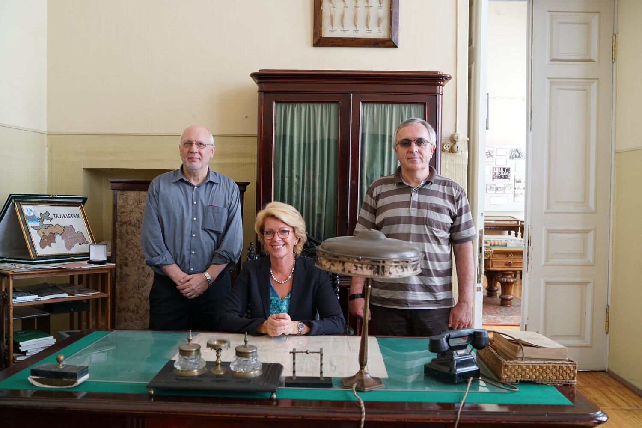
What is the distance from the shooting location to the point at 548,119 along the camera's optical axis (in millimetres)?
4352

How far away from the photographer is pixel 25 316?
336 cm

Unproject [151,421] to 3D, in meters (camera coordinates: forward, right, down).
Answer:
(1.51, -0.50, 0.61)

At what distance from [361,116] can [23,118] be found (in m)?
2.53

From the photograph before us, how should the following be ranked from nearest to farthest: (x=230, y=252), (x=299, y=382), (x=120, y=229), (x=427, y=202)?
(x=299, y=382) → (x=427, y=202) → (x=230, y=252) → (x=120, y=229)

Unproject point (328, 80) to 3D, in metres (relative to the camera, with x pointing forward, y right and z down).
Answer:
(3.61, 0.05, -0.93)

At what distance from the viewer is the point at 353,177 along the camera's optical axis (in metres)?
3.64

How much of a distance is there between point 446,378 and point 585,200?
326cm

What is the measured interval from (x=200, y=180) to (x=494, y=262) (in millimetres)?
4775

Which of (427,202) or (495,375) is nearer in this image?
(495,375)

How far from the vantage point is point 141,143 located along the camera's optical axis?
4109 millimetres

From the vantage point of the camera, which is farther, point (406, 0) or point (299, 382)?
point (406, 0)

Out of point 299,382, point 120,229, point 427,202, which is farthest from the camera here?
point 120,229

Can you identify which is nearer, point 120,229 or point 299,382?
point 299,382

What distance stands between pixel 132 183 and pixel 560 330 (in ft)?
11.9

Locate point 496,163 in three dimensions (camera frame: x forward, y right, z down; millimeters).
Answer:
(9773, 3327, -960)

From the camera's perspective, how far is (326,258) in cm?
147

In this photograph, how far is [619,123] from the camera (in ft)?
13.8

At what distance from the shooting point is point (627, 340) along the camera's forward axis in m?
4.05

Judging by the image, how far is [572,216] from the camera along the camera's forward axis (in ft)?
14.3

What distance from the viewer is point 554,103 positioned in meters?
4.35

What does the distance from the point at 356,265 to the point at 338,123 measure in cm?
237

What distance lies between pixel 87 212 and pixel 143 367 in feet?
9.49
